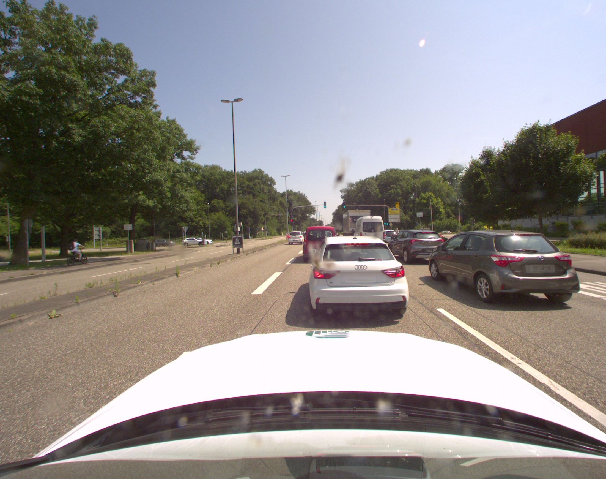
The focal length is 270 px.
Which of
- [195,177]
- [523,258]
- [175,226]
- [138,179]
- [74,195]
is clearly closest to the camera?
[523,258]

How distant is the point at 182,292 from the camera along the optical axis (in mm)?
7145

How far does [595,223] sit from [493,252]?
90.4ft

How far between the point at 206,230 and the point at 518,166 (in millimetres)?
72352

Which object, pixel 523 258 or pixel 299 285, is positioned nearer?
pixel 523 258

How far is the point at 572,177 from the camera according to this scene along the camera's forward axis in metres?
14.8

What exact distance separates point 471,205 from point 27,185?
1240 inches

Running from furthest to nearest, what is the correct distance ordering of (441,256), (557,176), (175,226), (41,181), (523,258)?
(175,226) → (41,181) → (557,176) → (441,256) → (523,258)

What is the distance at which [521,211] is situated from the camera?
17.0m

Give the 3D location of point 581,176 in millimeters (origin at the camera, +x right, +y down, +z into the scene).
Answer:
(16706, -3721, 14539)

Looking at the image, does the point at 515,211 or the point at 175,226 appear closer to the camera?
the point at 515,211

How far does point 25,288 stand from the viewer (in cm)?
1039

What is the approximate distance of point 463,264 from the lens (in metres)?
6.19

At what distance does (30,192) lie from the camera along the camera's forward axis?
16.9m

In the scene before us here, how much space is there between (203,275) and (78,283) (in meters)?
4.72

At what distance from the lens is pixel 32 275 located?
551 inches

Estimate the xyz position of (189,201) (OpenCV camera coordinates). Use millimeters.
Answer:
(-15303, -5227, 37577)

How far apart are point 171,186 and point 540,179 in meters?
36.8

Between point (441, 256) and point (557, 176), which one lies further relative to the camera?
point (557, 176)

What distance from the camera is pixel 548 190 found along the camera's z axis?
1542 cm

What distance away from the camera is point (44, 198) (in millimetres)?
17316

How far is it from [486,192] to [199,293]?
24.4 metres

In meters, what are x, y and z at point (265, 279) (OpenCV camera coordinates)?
(-1.15, 1.24, 8.68)
